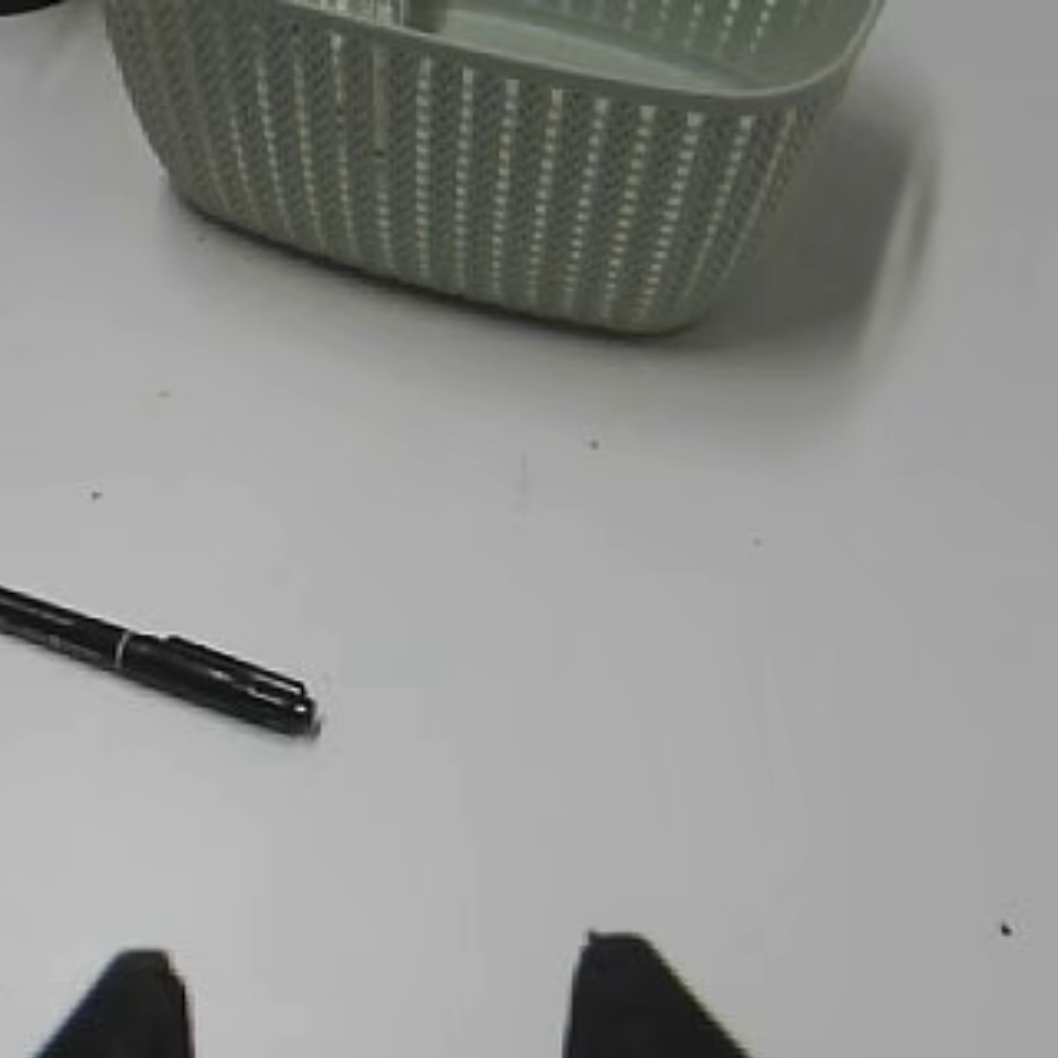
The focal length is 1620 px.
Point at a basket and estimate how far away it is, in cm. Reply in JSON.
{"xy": [494, 153], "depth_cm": 39.6}
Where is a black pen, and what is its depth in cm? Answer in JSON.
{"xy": [57, 629], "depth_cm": 38.8}
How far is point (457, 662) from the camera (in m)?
0.391
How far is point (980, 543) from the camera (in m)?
0.411
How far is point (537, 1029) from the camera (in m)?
0.341
